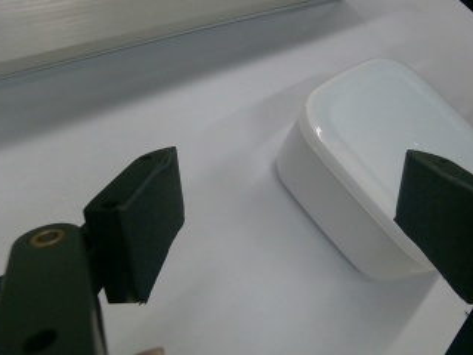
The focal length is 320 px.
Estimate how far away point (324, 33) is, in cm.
32.8
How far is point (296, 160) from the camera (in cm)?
19.1
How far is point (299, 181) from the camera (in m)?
0.199
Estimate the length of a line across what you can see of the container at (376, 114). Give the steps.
True span ~ 11.8 cm
Opposite edges: (321, 229), (448, 107)
Span in the image = sqrt((448 - 321)**2 + (229 - 107)**2) = 176 px
